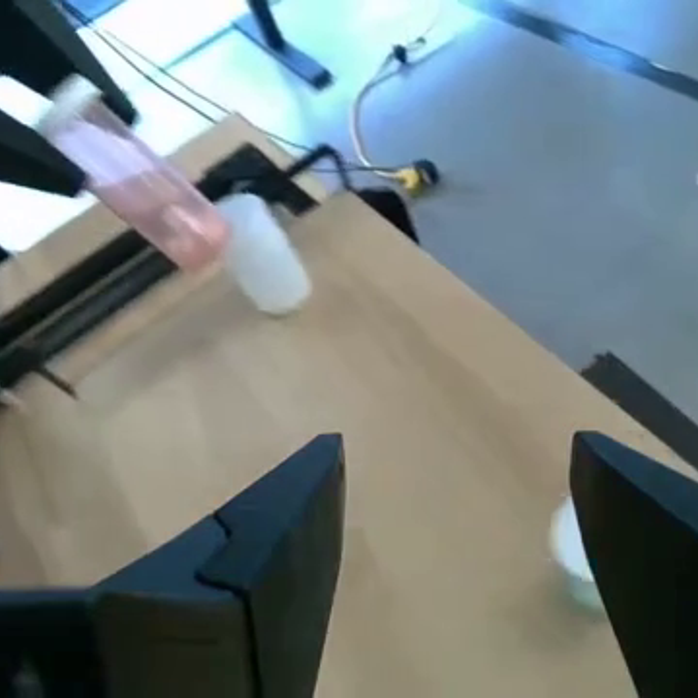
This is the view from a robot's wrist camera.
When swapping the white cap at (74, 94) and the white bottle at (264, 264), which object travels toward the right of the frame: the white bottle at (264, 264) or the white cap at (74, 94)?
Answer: the white cap
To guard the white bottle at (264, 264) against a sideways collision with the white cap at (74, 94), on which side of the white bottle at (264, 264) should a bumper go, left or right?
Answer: left
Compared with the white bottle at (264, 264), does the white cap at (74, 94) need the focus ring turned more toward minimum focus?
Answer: yes
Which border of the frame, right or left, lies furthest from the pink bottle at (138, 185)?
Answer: right
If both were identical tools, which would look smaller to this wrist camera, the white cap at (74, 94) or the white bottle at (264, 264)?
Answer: the white bottle
